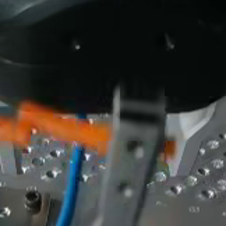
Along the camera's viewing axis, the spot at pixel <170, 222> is 25.2 cm out.
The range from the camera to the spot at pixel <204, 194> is 27.5 cm.
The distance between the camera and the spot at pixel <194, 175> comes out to 28.8 cm.
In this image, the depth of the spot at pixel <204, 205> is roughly 26.6 cm.
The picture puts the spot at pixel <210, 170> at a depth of 29.3 cm.
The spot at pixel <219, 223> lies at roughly 25.6 cm from the camera.
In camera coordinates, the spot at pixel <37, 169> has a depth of 27.0 cm.
